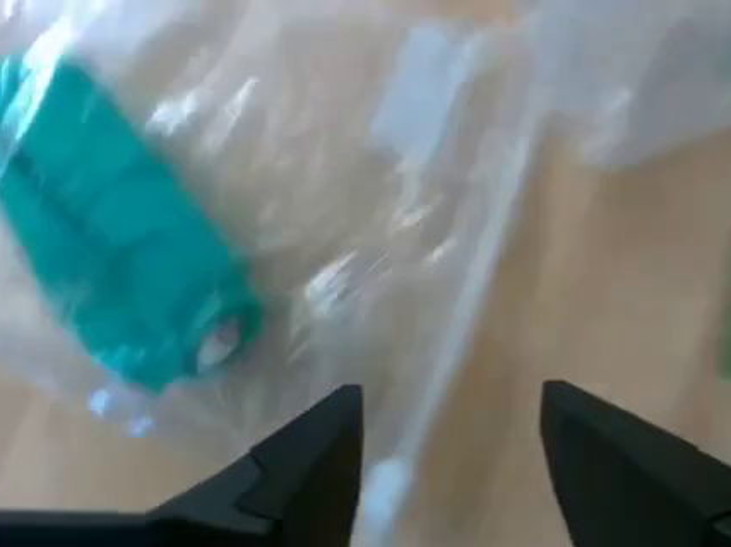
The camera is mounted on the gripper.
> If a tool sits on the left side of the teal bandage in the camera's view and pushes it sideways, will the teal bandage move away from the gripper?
no
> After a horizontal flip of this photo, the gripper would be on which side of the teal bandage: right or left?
left
